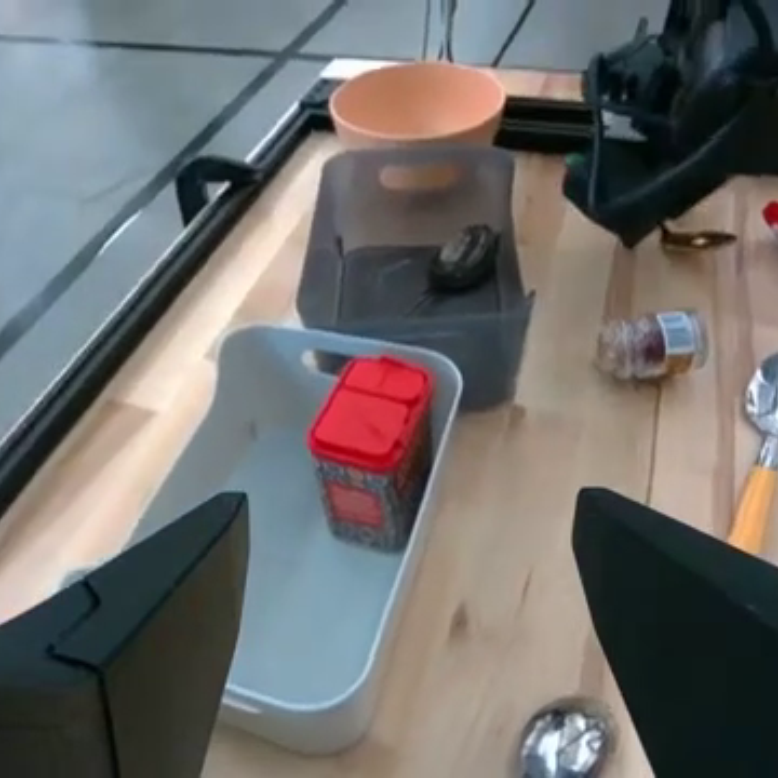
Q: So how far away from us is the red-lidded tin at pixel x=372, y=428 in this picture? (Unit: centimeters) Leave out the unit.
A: 33.2
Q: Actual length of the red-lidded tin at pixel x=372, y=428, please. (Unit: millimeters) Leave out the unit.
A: 100
